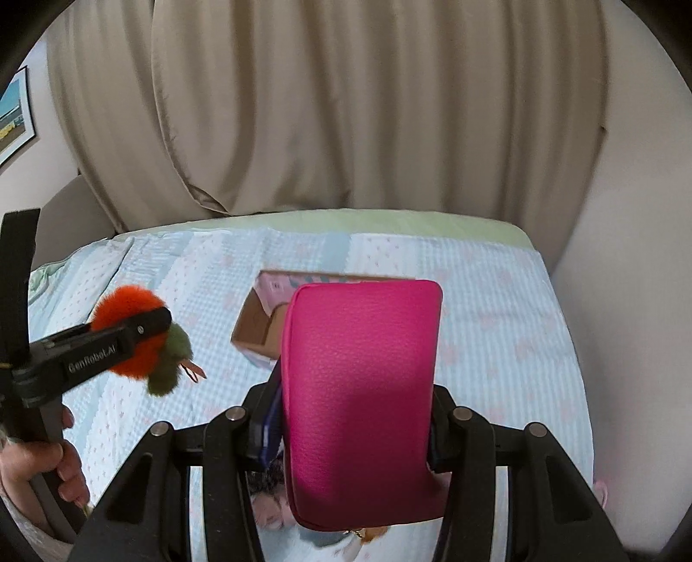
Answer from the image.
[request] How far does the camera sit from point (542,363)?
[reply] Roughly 42.3 centimeters from the viewpoint.
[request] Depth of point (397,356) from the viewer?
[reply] I'd say 8.0 centimeters.
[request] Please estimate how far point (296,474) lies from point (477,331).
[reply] Estimated: 51.1 centimeters.
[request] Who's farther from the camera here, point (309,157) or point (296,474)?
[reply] It's point (309,157).
